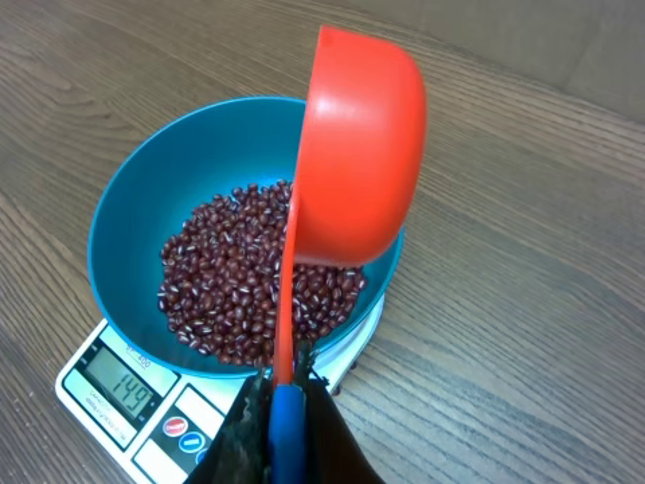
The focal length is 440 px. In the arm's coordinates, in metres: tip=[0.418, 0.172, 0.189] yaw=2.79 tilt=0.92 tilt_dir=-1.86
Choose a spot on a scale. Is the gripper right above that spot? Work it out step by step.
Scale: at (153, 410)
Going straight down, the gripper lands at: (324, 447)
Error right in the picture ~ -0.106 m
Error up in the picture ~ 0.020 m
Picture right, in the arm's axes = (cos(yaw), sin(yaw)) = (cos(2.79), sin(2.79)) = (-0.939, 0.344)
Picture up, in the arm's axes = (-sin(yaw), cos(yaw)) = (-0.344, -0.939)
Move = error right * picture right + error up * picture up = -0.106 * (-0.939, 0.344) + 0.020 * (-0.344, -0.939) = (0.093, -0.055) m
Goal = tip + move = (0.418, 0.172) + (0.093, -0.055) = (0.511, 0.117) m
Distance to move = sqrt(0.093**2 + (-0.055)**2) = 0.108 m
Lined up (within 0.02 m)? 0.108 >= 0.02, so no
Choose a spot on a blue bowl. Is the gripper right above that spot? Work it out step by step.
Blue bowl: at (225, 148)
Going straight down, the gripper lands at: (324, 447)
Error right in the picture ~ -0.061 m
Error up in the picture ~ 0.177 m
Picture right, in the arm's axes = (cos(yaw), sin(yaw)) = (cos(2.79), sin(2.79)) = (-0.939, 0.344)
Picture up, in the arm's axes = (-sin(yaw), cos(yaw)) = (-0.344, -0.939)
Move = error right * picture right + error up * picture up = -0.061 * (-0.939, 0.344) + 0.177 * (-0.344, -0.939) = (-0.004, -0.187) m
Goal = tip + move = (0.418, 0.172) + (-0.004, -0.187) = (0.414, -0.015) m
Distance to move = sqrt((-0.004)**2 + (-0.187)**2) = 0.187 m
Lined up (within 0.02 m)? 0.187 >= 0.02, so no
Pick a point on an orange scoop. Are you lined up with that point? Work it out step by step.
Orange scoop: at (364, 116)
Going straight down, the gripper lands at: (324, 447)
Error right in the picture ~ 0.017 m
Error up in the picture ~ 0.062 m
Picture right, in the arm's axes = (cos(yaw), sin(yaw)) = (cos(2.79), sin(2.79)) = (-0.939, 0.344)
Picture up, in the arm's axes = (-sin(yaw), cos(yaw)) = (-0.344, -0.939)
Move = error right * picture right + error up * picture up = 0.017 * (-0.939, 0.344) + 0.062 * (-0.344, -0.939) = (-0.037, -0.052) m
Goal = tip + move = (0.418, 0.172) + (-0.037, -0.052) = (0.381, 0.120) m
Distance to move = sqrt((-0.037)**2 + (-0.052)**2) = 0.064 m
Lined up (within 0.02 m)? 0.064 >= 0.02, so no
